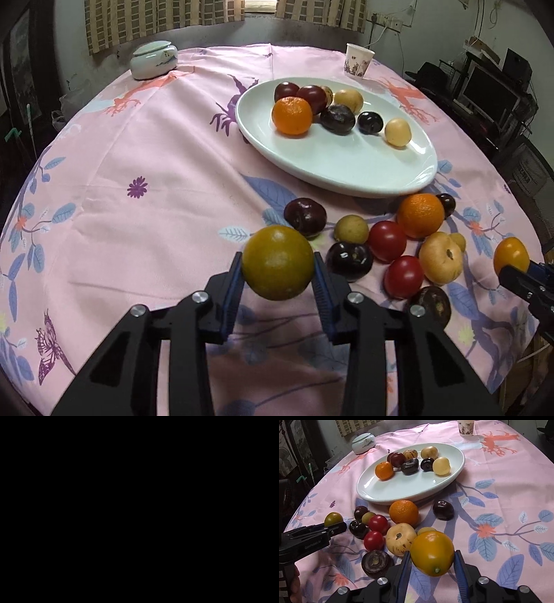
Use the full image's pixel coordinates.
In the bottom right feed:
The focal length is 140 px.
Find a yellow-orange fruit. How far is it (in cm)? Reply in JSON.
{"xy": [432, 553], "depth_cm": 10.3}
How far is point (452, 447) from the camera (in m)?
0.32
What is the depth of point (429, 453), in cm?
32.4
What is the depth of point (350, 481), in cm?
38.9
